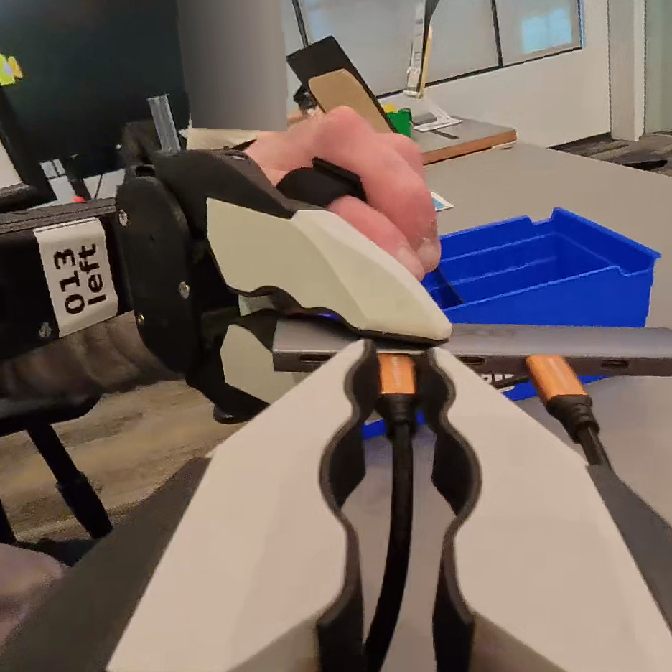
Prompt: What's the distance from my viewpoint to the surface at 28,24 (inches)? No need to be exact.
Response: 137 inches

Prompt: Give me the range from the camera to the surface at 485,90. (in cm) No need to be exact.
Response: 501 centimetres

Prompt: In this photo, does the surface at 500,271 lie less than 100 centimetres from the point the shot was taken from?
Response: yes

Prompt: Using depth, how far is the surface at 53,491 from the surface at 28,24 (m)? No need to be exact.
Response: 2.66 metres

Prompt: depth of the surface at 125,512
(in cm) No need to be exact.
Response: 176 centimetres

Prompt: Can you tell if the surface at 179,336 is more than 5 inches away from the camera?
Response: yes

